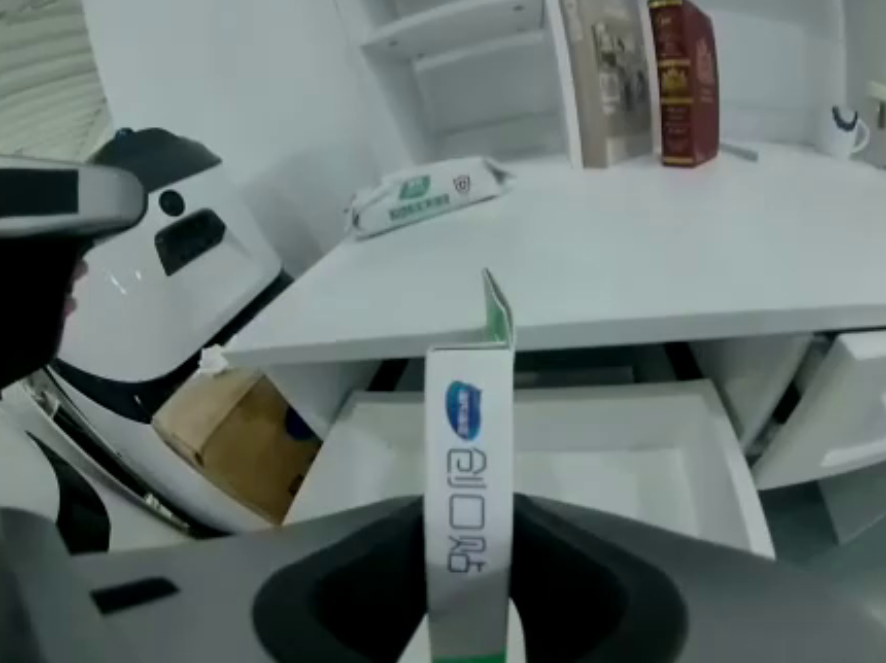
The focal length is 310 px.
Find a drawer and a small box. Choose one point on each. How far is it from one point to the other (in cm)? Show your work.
Drawer: at (615, 445), depth ≈ 27.1 cm
Small box: at (470, 476), depth ≈ 8.8 cm
Gap in the image plane ≈ 14.7 cm
Depth gap = 27.1 − 8.8 = 18.3 cm
Total distance = √(gap in the image plane² + depth gap²) = √(14.7² + 18.3²) = 23.5 cm
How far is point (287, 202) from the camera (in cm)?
78.5
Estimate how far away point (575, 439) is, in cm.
27.3
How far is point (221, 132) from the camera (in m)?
0.661
